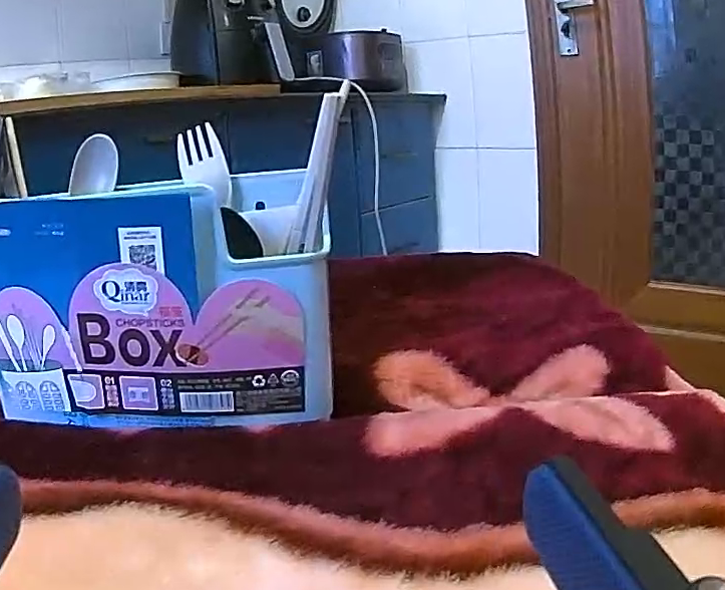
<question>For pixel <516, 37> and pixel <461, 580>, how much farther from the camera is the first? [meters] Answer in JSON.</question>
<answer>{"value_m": 1.26}</answer>
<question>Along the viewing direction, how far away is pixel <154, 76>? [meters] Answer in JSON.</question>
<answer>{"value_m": 1.13}</answer>
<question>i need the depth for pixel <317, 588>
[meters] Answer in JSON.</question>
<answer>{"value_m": 0.18}</answer>
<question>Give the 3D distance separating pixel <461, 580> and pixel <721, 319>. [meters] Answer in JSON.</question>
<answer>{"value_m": 1.43}</answer>
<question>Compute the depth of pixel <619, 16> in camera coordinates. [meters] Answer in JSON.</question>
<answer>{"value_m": 1.26}</answer>
